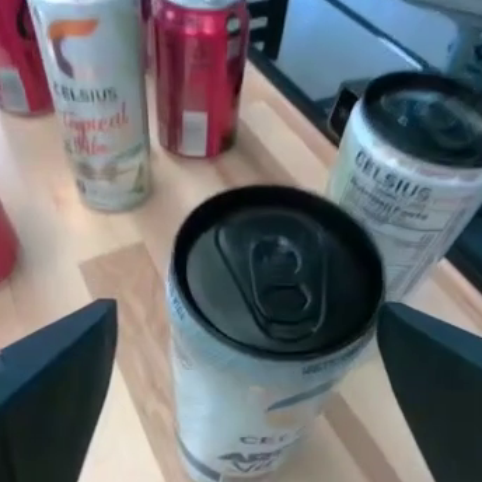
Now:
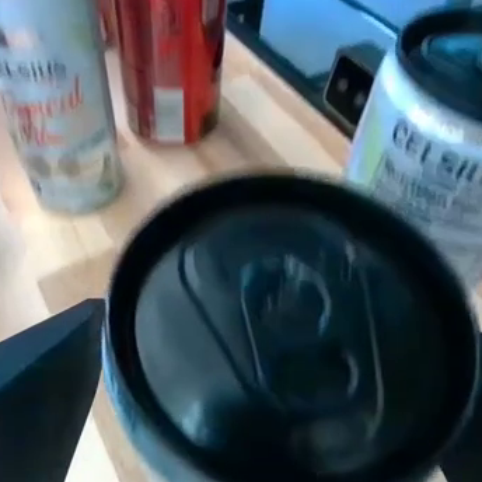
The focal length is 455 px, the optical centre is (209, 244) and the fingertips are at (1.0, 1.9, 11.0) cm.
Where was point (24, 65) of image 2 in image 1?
[85, 91]
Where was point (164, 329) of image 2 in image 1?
[203, 274]
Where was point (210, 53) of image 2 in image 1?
[232, 85]
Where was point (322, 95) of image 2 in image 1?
[327, 121]
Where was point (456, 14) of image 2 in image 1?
[406, 76]
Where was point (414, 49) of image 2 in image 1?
[374, 101]
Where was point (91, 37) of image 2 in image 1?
[138, 71]
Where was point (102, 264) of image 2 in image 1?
[133, 252]
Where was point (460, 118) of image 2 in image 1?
[398, 150]
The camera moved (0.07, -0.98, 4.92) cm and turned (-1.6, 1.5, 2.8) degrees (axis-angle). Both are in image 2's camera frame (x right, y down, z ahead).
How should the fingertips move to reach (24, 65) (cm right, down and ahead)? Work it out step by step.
Match in image 1: (85, 91)
Lens distortion: small
Corrected for the turn = (85, 91) rotated by (1.6, -1.5, -2.8) degrees = (63, 82)
Disparity in x = 63 - 24 = 39 px
Pixels from centre = 63 - 209 = -146 px
Depth = (focal length * move right - pixels from centre * move ahead) / disparity = (455 * 0.07 - (-146) * 4.92) / 39 = (31.85 - (-718.32)) / 39 = 750.17 / 39 = 19.2 cm
Right of the camera ≈ -7.9 cm
Down from the camera ≈ -7.7 cm
Offset = (right, down, depth) - fingertips = (-7.9, -7.7, 19.2) - (1.0, 1.9, 11.0) = (-8.9, -9.6, 8.2) cm
Is that point where the fingertips would close? no
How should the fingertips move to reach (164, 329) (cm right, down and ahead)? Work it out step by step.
Match in image 1: (203, 274)
Lens distortion: small
Corrected for the turn = (203, 274) rotated by (1.6, -1.5, -2.8) degrees = (192, 262)
Disparity in y = 262 - 329 = -67 px
Pixels from centre = 262 - 244 = 18 px
Depth = (focal length * move down - pixels from centre * move ahead) / disparity = (455 * (-0.98) - 18 * 4.92) / (-67) = (-445.9 - 88.56) / (-67) = -534.46 / (-67) = 8.0 cm
Right of the camera = (x - centre x) * depth / focal length = (164 - 209) * 8.0 / 455 = -0.8 cm
Down from the camera = (y - centre y) * depth / focal length = (329 - 244) * 8.0 / 455 = 1.5 cm
Offset = (right, down, depth) - fingertips = (-0.8, 1.5, 8.0) - (1.0, 1.9, 11.0) = (-1.8, -0.4, -3.0) cm
Is that point where the fingertips would close? maybe
